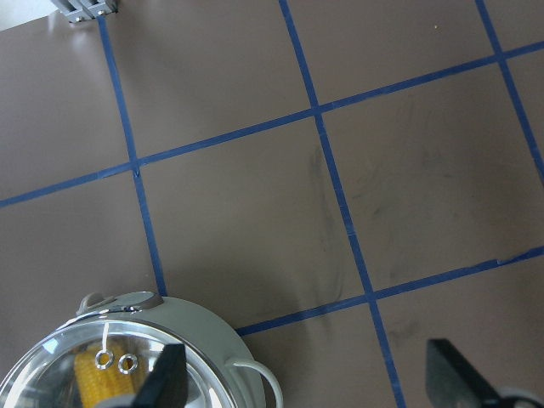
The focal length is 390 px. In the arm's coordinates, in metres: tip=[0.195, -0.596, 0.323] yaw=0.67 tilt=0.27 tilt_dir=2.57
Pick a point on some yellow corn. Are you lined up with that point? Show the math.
Yellow corn: at (99, 386)
Going straight down, the gripper lands at: (308, 294)
Offset right in the image ≈ -0.215 m
Offset up in the image ≈ -0.085 m
Image right, in the arm's axes = (cos(yaw), sin(yaw)) = (cos(0.67), sin(0.67)) = (0.784, 0.621)
Image up, in the arm's axes = (-sin(yaw), cos(yaw)) = (-0.621, 0.784)
Move = offset right × image right + offset up × image up = -0.215 × (0.784, 0.621) + (-0.085) × (-0.621, 0.784) = (-0.116, -0.200) m
New position = tip + move = (0.195, -0.596) + (-0.116, -0.200) = (0.079, -0.796) m
Distance to move = √((-0.116)² + (-0.200)²) = 0.231 m
Lined up (within 0.02 m)? 0.231 ≥ 0.02, so no
